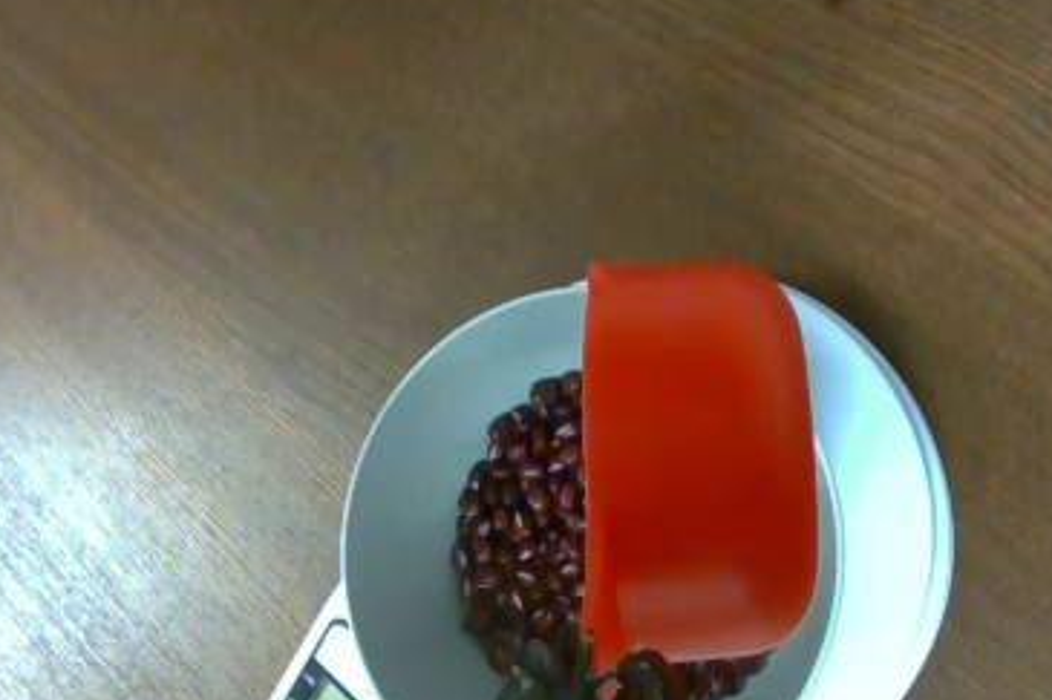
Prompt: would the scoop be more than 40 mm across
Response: Nope.

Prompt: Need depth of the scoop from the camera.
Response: 111 mm.

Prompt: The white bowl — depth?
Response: 240 mm.

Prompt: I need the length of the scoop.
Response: 51 mm.

